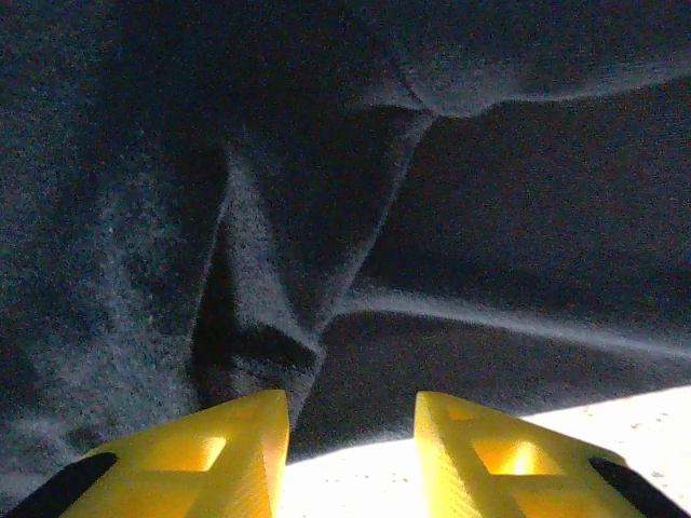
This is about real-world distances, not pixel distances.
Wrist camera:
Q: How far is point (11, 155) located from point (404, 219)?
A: 94 mm
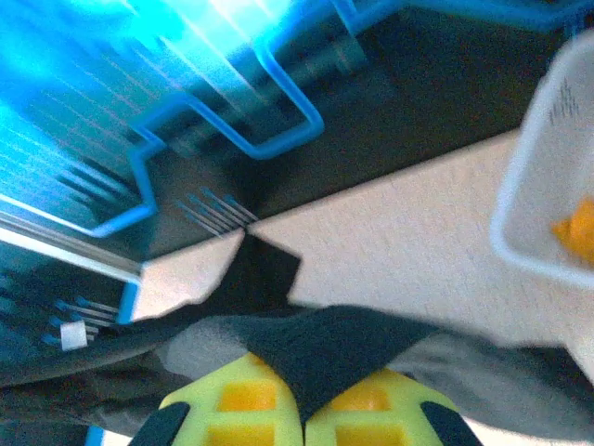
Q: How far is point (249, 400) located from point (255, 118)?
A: 452 mm
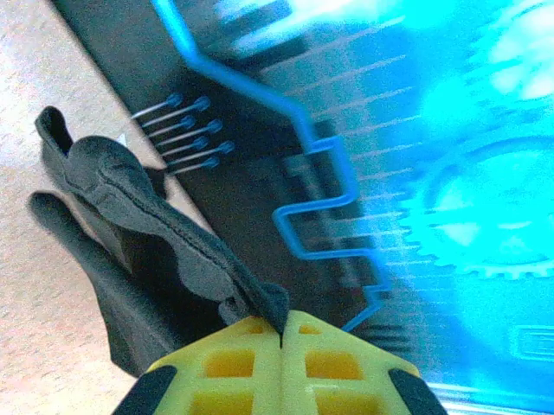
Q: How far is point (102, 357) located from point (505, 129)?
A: 568 mm
